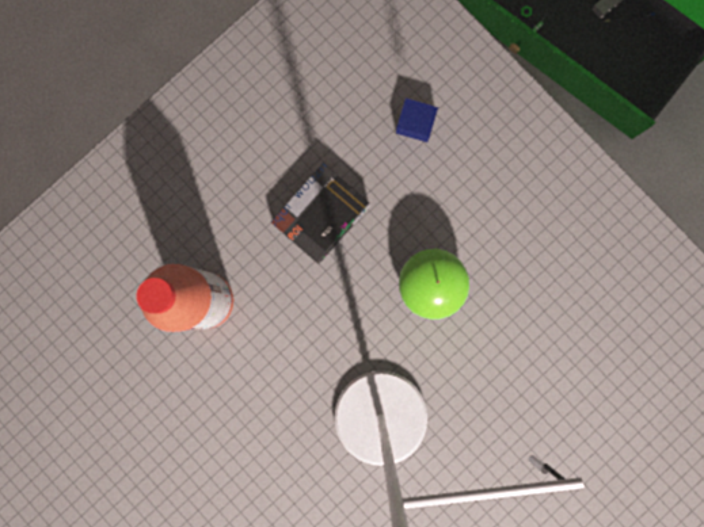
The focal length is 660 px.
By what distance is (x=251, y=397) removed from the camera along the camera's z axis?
2.387 ft

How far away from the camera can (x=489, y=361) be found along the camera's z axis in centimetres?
72.7

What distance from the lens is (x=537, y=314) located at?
0.730m

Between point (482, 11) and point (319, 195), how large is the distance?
1094 millimetres

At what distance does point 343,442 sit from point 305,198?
26.7 centimetres

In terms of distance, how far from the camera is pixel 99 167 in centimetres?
75.1

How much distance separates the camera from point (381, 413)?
710mm

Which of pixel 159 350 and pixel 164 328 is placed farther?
pixel 159 350

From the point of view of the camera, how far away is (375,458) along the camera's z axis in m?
0.707

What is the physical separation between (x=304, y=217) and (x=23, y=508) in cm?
44.4

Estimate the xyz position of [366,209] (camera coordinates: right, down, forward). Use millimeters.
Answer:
(17, -61, 736)

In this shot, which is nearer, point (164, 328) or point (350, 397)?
point (164, 328)

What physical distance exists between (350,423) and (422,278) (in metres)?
0.179

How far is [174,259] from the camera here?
0.741 metres

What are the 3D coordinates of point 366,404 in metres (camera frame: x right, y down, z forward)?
(0.016, 0.152, 0.711)

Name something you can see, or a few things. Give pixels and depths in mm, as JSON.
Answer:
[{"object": "box", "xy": [320, 213], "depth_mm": 715}, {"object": "bottle", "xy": [185, 298], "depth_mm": 583}, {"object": "block", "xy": [417, 119], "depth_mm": 723}]

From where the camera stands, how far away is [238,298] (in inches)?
29.00
